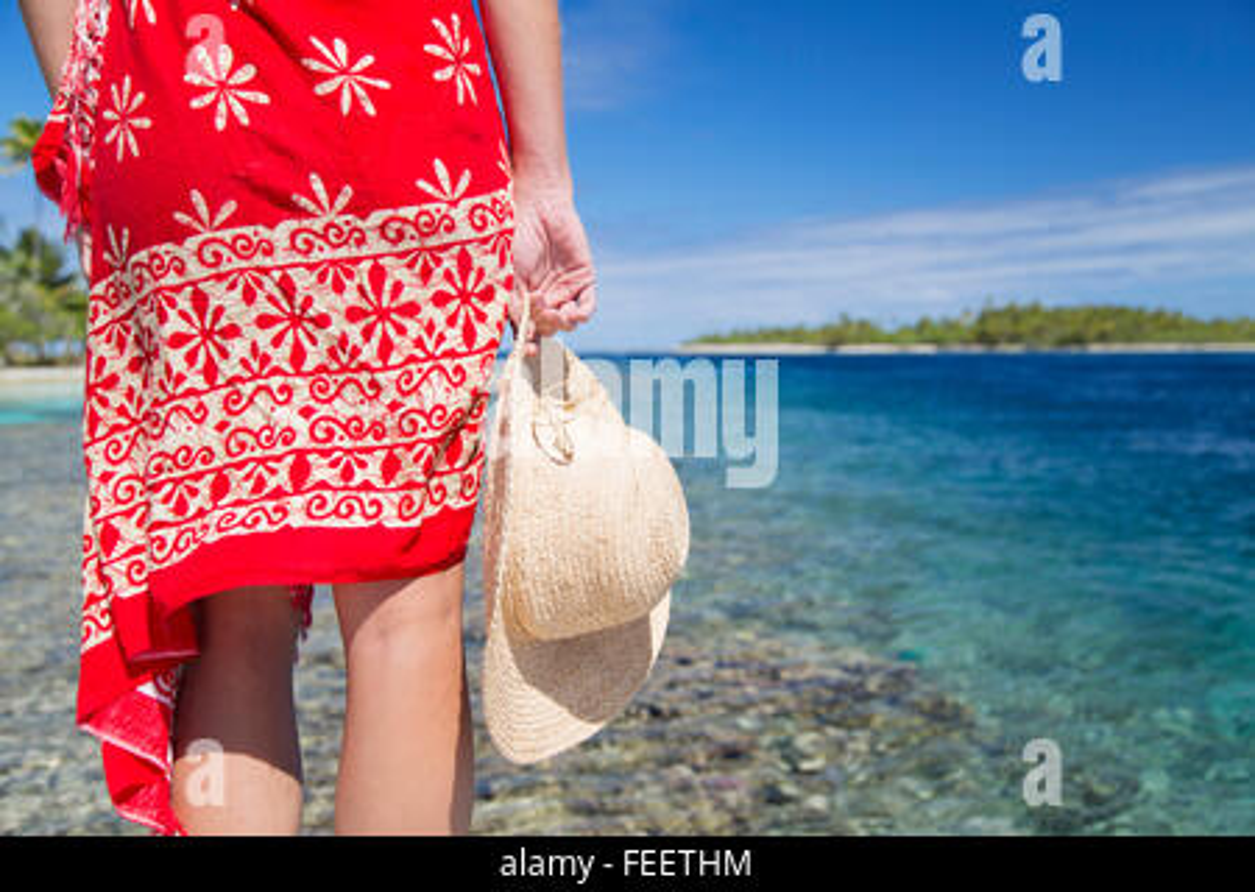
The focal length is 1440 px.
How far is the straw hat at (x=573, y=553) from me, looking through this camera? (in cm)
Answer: ~103.5 cm
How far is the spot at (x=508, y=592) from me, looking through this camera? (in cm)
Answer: ~102.8 cm
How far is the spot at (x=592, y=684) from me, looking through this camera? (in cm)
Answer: ~113.2 cm
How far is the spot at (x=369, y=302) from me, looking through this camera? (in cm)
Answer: ~94.0 cm
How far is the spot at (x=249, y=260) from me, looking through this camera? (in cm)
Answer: ~93.3 cm
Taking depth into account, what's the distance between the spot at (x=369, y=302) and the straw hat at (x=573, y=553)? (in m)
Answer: ~0.234 m
